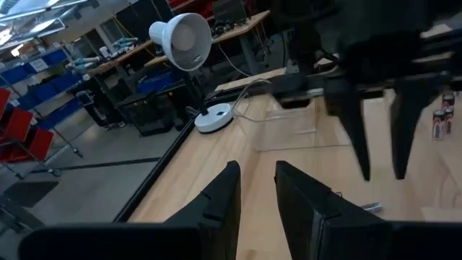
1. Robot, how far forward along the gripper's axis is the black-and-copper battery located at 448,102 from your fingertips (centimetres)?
25.8 centimetres
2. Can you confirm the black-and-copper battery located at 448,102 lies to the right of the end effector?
Yes
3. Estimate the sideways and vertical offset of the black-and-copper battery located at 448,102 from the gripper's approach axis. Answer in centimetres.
Right by 32.4 centimetres / down by 2.3 centimetres
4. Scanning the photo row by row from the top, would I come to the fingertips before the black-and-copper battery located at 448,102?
No
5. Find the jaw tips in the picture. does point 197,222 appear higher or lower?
Lower
